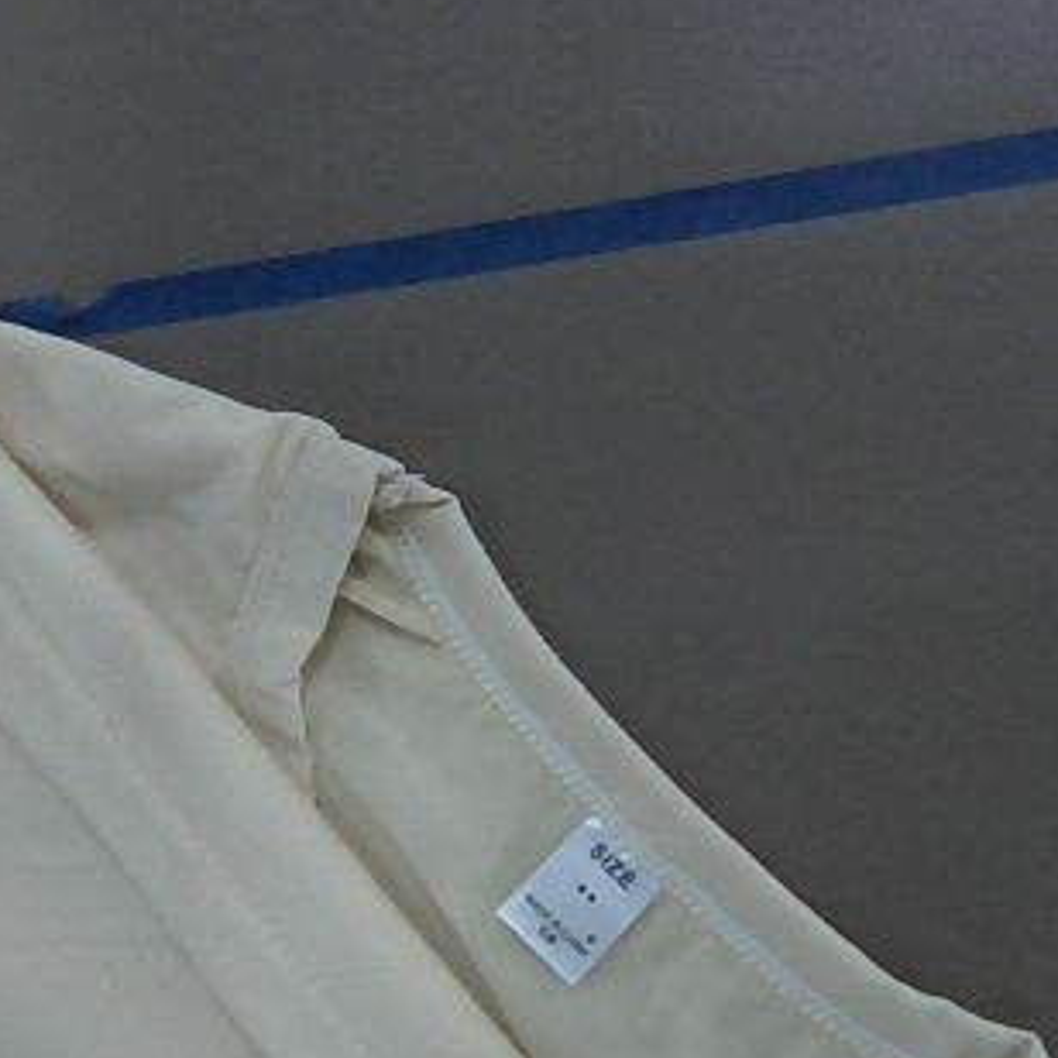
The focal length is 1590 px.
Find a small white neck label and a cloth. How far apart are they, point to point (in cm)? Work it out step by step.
Small white neck label: pixel (589, 887), depth ≈ 30.3 cm
Cloth: pixel (94, 747), depth ≈ 31.4 cm
Difference in the image plane ≈ 10.2 cm
Depth difference = 31.4 - 30.3 = 1.1 cm
Total distance = √(difference in the image plane² + depth difference²) = √(10.2² + 1.1²) = 10.3 cm
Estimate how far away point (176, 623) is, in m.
0.317
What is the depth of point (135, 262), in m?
0.324
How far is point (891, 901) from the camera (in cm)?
29.9
